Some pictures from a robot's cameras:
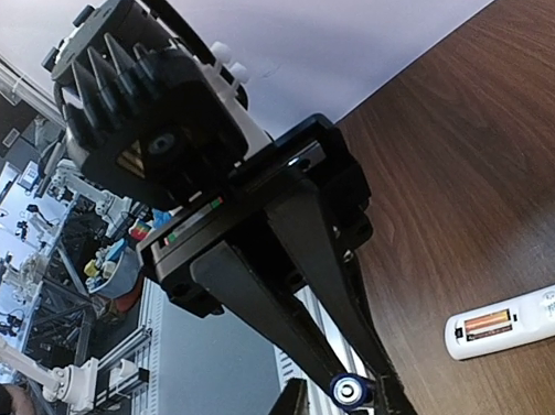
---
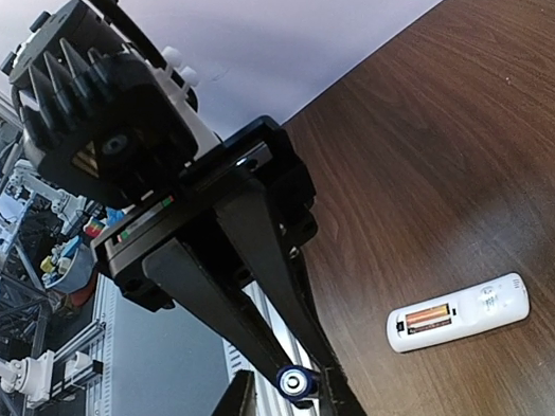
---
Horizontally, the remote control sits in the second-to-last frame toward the right.
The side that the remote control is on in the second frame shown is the right.
